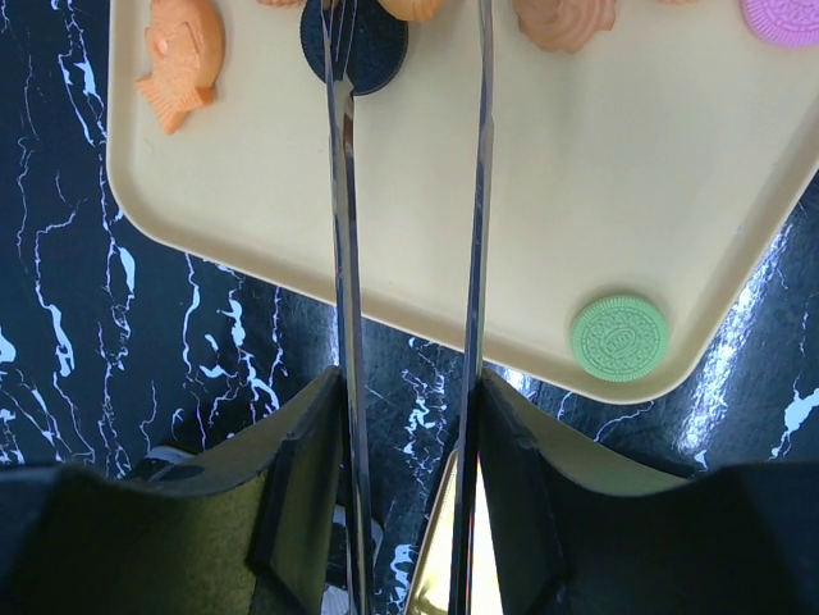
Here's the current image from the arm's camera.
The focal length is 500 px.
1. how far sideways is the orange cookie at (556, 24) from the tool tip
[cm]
right 5.8 cm
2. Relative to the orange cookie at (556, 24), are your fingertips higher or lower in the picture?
lower
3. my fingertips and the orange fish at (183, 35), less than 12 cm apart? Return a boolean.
false
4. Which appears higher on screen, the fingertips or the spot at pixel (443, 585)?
the fingertips
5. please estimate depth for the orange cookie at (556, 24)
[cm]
19.5 cm
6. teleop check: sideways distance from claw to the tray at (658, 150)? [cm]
right 10.6 cm
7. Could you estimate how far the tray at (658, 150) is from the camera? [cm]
21.2 cm
